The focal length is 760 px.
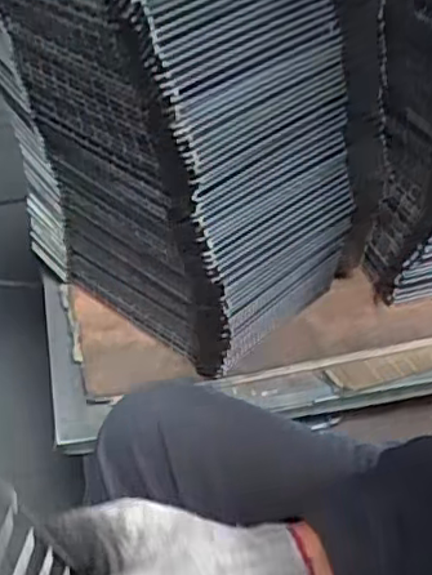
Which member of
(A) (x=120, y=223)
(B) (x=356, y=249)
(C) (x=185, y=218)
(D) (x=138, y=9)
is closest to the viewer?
(D) (x=138, y=9)

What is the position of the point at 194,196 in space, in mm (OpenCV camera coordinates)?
(-18, -70, 601)

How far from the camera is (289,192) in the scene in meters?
0.699

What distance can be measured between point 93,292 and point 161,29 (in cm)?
32.7

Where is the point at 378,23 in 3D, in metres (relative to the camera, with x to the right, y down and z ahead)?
(0.133, -0.216, 0.667)

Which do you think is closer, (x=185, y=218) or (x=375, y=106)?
(x=185, y=218)

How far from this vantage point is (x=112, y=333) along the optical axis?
0.787 metres

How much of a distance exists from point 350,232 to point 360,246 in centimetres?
3.6

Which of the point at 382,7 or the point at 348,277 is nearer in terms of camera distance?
the point at 382,7

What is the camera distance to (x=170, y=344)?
76.6 centimetres

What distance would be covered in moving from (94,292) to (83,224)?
7.9 cm

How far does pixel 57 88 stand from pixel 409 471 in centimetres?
42.7

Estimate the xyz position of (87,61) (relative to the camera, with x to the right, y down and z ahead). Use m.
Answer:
(-0.101, -0.175, 0.607)

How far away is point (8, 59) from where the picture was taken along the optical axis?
0.686 meters

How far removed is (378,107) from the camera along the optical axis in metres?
0.722

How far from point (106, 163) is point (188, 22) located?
5.59 inches

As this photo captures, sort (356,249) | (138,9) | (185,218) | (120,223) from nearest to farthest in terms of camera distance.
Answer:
(138,9), (185,218), (120,223), (356,249)

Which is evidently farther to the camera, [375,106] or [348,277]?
[348,277]

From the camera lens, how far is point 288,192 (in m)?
0.698

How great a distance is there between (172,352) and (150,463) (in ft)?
0.662

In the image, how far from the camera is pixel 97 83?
23.97 inches

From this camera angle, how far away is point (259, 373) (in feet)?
2.473

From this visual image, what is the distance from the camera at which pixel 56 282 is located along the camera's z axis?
0.845 meters
